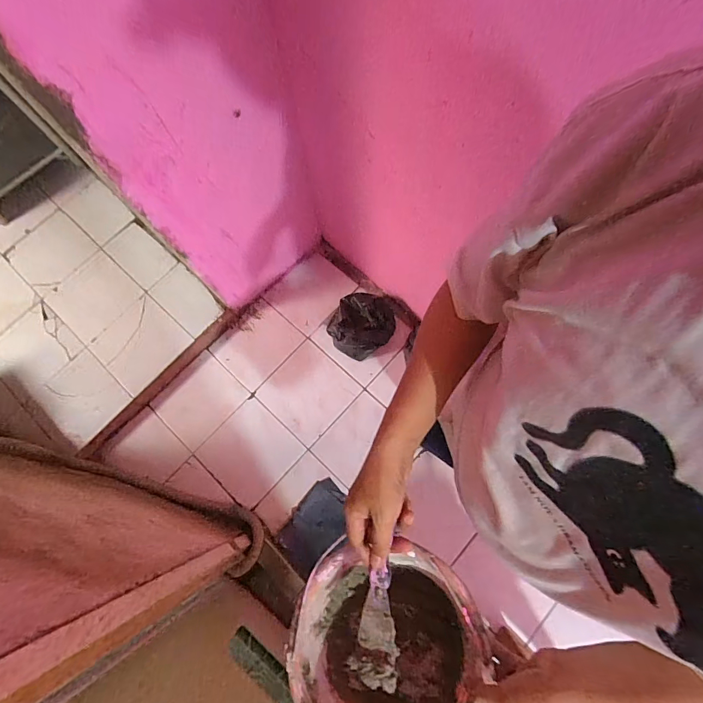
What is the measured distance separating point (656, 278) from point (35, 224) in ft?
6.99

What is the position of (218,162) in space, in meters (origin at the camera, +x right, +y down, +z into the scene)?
(-0.349, -0.496, 1.023)

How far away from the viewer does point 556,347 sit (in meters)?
0.26

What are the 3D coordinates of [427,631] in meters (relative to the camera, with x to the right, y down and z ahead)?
(0.118, 0.435, 0.605)

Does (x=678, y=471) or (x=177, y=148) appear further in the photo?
(x=177, y=148)

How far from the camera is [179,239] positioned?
42.89 inches

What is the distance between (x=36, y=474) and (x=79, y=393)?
369 millimetres

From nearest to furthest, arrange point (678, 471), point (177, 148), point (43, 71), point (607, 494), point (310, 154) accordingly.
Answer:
1. point (678, 471)
2. point (607, 494)
3. point (43, 71)
4. point (177, 148)
5. point (310, 154)

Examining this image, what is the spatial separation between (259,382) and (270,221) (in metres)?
0.59

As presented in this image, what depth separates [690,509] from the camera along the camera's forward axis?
21.4 centimetres

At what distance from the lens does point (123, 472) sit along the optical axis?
1359 mm

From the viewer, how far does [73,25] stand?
615 mm

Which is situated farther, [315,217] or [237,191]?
[315,217]

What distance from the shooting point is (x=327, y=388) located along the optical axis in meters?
1.46

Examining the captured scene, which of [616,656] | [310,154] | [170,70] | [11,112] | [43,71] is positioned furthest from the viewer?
[11,112]

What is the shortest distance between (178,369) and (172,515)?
518mm

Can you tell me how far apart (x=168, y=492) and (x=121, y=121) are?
112.3 centimetres

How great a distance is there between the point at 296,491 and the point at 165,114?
1.13 m

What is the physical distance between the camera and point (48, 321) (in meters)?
1.50

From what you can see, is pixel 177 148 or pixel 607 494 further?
pixel 177 148

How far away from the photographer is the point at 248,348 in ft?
5.00

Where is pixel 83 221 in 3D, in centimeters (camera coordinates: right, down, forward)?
(-113.7, -55.0, 165.2)

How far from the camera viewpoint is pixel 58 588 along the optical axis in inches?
24.69
